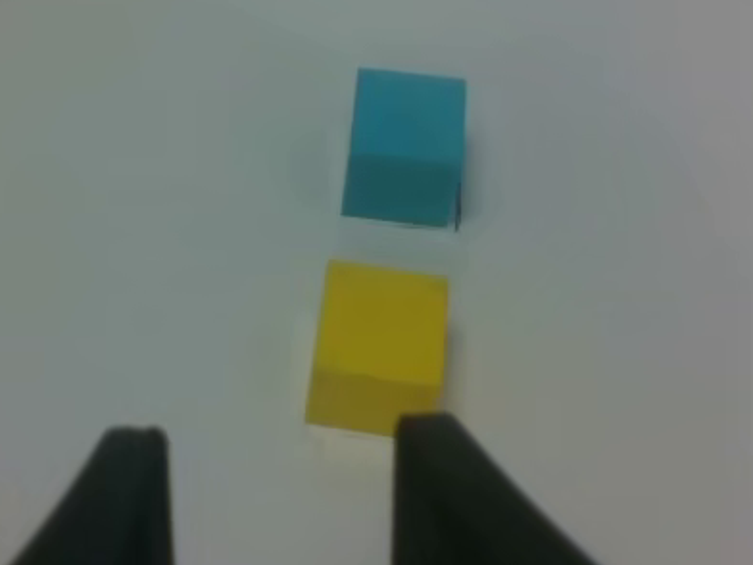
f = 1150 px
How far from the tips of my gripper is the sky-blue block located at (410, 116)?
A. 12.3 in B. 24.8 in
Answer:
A
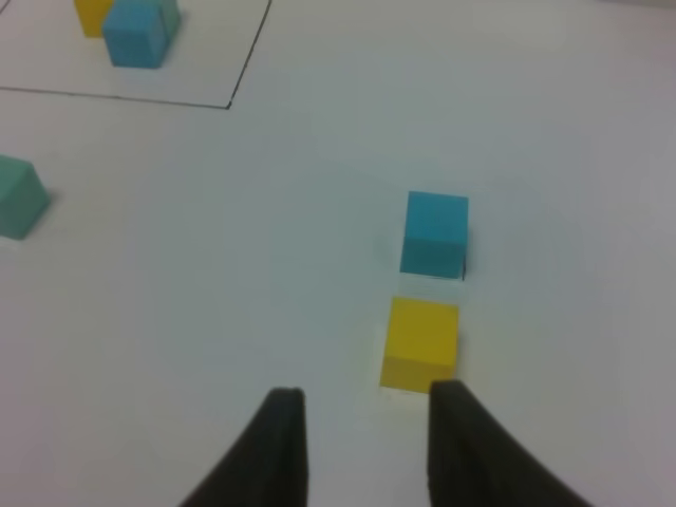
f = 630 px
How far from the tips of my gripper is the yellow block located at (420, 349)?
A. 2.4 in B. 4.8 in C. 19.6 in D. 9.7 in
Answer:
D
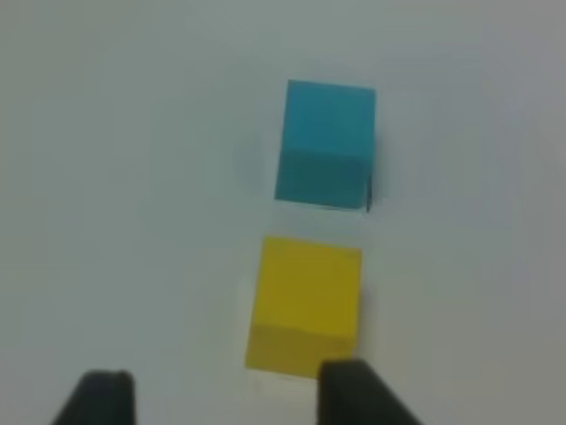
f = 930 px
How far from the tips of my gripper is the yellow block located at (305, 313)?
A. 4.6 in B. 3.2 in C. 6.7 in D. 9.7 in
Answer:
D
